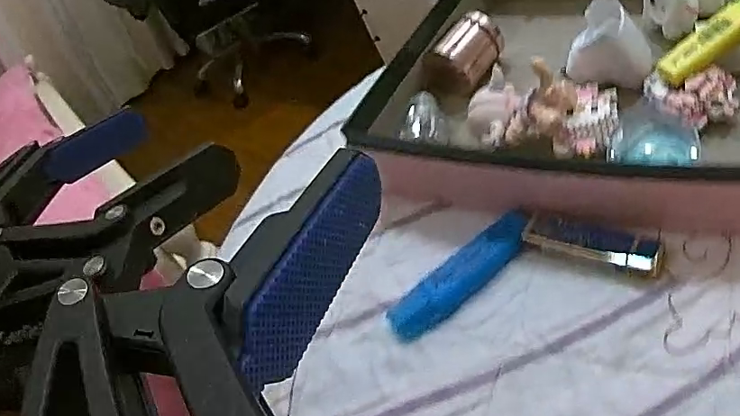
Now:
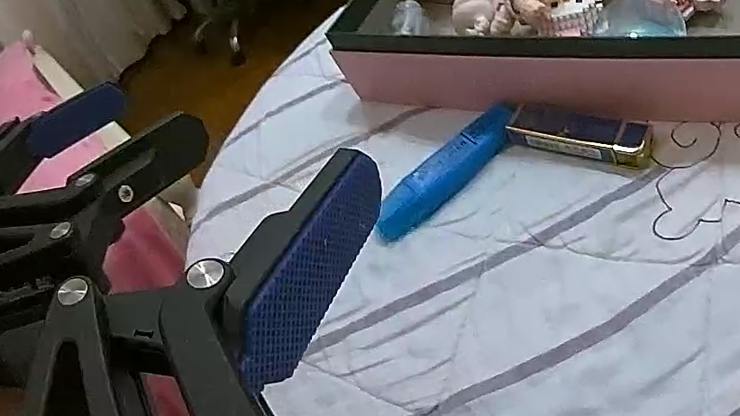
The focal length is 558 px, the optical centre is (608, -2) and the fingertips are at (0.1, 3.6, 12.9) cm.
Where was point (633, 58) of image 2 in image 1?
[648, 176]
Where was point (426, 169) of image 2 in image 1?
[441, 275]
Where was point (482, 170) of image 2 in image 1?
[496, 276]
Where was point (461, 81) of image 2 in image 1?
[477, 186]
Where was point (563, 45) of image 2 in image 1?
[579, 162]
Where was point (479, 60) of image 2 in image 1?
[494, 169]
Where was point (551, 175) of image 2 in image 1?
[565, 284]
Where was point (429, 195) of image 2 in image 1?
[444, 300]
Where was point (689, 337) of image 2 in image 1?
out of view
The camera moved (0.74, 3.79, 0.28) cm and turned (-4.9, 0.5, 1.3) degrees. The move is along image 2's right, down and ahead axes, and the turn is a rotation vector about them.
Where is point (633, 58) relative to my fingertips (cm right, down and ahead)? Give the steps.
Same point in image 1: (648, 176)
Lens distortion: too large to triangulate
Depth ~ 27.0 cm
Right of the camera = (x - centre x) * depth / focal length = (633 - 608) * 27.0 / 558 = 1.2 cm
Down from the camera = (y - centre y) * depth / focal length = (58 - (-2)) * 27.0 / 558 = 2.9 cm
From the fingertips = (right, down, depth) - fingertips = (1.2, 2.9, 27.0) - (0.1, 3.6, 12.9) = (1.1, -0.7, 14.1) cm
Between the fingers? no
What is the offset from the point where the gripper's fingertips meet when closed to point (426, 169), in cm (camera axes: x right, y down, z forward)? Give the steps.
Same point in image 1: (441, 275)
Lens distortion: too large to triangulate
Depth ~ 27.7 cm
Right of the camera ~ -9.7 cm
Down from the camera ~ 9.1 cm
From the fingertips = (right, down, depth) - fingertips = (-9.7, 9.1, 27.7) - (0.1, 3.6, 12.9) = (-9.8, 5.5, 14.8) cm
Between the fingers? no
